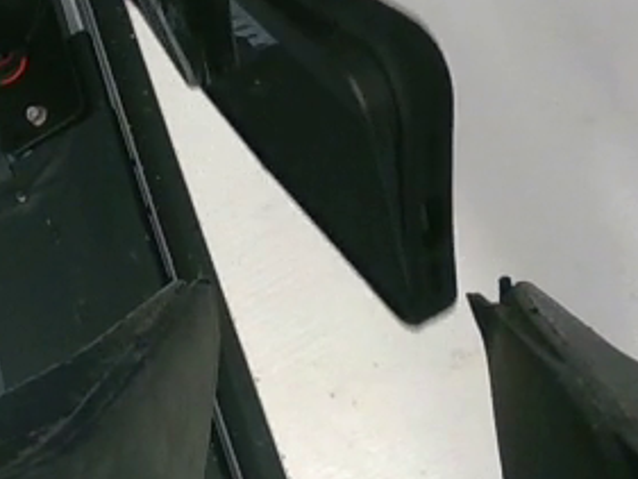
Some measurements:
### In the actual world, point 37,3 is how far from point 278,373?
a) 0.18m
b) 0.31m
b

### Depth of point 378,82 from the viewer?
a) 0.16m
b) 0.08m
a

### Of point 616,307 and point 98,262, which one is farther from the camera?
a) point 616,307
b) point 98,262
b

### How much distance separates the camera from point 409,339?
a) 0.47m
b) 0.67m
a

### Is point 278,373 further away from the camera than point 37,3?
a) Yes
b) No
b

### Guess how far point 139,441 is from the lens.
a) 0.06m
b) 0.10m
b

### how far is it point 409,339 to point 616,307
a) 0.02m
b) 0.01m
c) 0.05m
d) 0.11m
d

